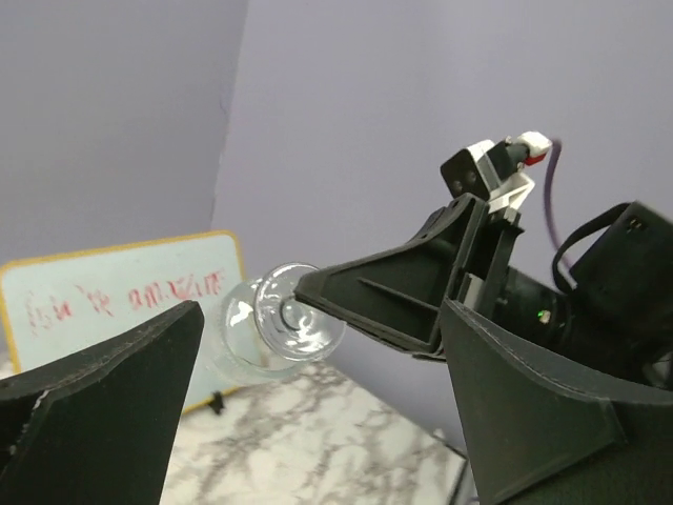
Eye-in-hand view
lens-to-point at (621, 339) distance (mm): 254
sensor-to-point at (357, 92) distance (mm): 692
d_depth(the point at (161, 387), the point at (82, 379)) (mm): 33
